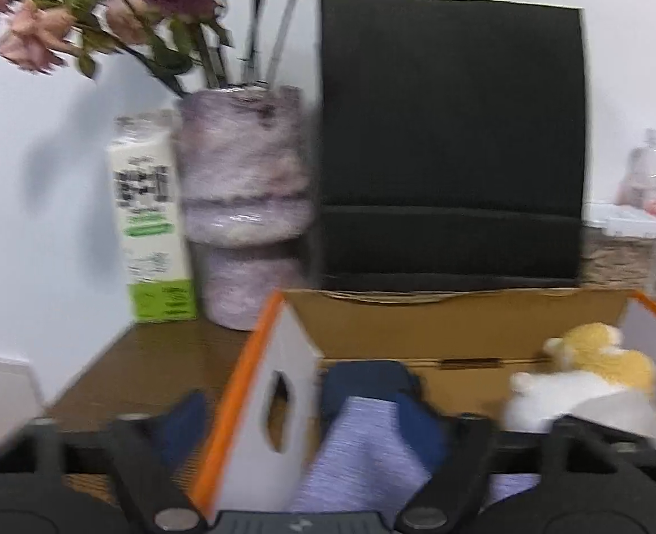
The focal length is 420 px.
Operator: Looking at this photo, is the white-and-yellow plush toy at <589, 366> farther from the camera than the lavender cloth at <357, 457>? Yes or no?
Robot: yes
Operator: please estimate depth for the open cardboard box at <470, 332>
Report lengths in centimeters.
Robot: 33.8 centimeters
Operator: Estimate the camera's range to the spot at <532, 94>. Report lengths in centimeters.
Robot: 32.4 centimeters
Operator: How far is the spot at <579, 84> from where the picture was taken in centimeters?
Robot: 30.5 centimeters
